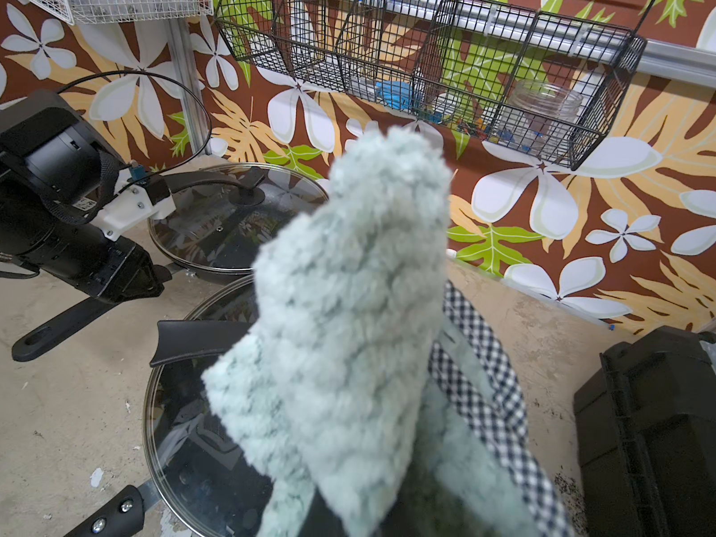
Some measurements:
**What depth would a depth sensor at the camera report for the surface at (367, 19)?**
51.7 centimetres

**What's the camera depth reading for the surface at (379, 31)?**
51.6 centimetres

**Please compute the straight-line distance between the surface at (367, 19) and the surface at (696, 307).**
74.3 centimetres

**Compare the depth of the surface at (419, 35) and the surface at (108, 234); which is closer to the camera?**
the surface at (108, 234)

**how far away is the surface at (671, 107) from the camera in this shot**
41.4 centimetres

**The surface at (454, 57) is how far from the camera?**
49.1 centimetres

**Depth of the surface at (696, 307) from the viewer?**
53.6 centimetres

